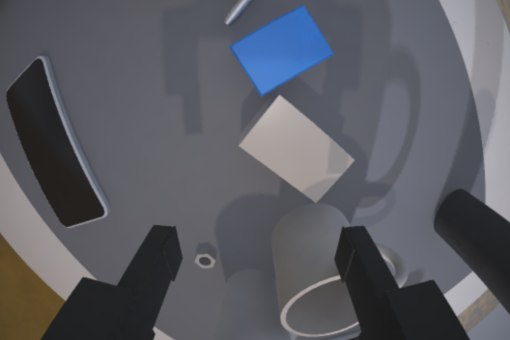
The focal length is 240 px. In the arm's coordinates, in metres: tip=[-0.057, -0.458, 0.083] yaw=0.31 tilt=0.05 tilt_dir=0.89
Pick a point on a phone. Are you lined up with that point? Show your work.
Phone: at (53, 147)
Spot straight below the gripper: (255, 185)
Error right in the picture ≈ -0.167 m
Error up in the picture ≈ 0.036 m
Picture right, in the arm's axes = (cos(yaw), sin(yaw)) = (cos(0.31), sin(0.31)) = (0.952, 0.305)
Picture up, in the arm's axes = (-sin(yaw), cos(yaw)) = (-0.305, 0.952)
Move = error right × picture right + error up × picture up = -0.167 × (0.952, 0.305) + 0.036 × (-0.305, 0.952) = (-0.170, -0.017) m
Goal = tip + move = (-0.057, -0.458) + (-0.170, -0.017) = (-0.227, -0.475) m
Distance to move = √((-0.170)² + (-0.017)²) = 0.171 m
Lined up (within 0.02 m)? 0.171 ≥ 0.02, so no
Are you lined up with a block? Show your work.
Block: at (295, 148)
Spot straight below the gripper: (255, 185)
Error right in the picture ≈ 0.022 m
Error up in the picture ≈ 0.036 m
Picture right, in the arm's axes = (cos(yaw), sin(yaw)) = (cos(0.31), sin(0.31)) = (0.952, 0.305)
Picture up, in the arm's axes = (-sin(yaw), cos(yaw)) = (-0.305, 0.952)
Move = error right × picture right + error up × picture up = 0.022 × (0.952, 0.305) + 0.036 × (-0.305, 0.952) = (0.010, 0.041) m
Goal = tip + move = (-0.057, -0.458) + (0.010, 0.041) = (-0.047, -0.417) m
Distance to move = √(0.010² + 0.041²) = 0.042 m
Lined up (within 0.02 m)? 0.042 ≥ 0.02, so no
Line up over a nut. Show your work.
Nut: at (206, 261)
Spot straight below the gripper: (255, 185)
Error right in the picture ≈ -0.043 m
Error up in the picture ≈ -0.072 m
Picture right, in the arm's axes = (cos(yaw), sin(yaw)) = (cos(0.31), sin(0.31)) = (0.952, 0.305)
Picture up, in the arm's axes = (-sin(yaw), cos(yaw)) = (-0.305, 0.952)
Move = error right × picture right + error up × picture up = -0.043 × (0.952, 0.305) + (-0.072) × (-0.305, 0.952) = (-0.019, -0.082) m
Goal = tip + move = (-0.057, -0.458) + (-0.019, -0.082) = (-0.076, -0.540) m
Distance to move = √((-0.019)² + (-0.082)²) = 0.084 m
Lined up to begin with (within 0.02 m)? 0.084 ≥ 0.02, so no
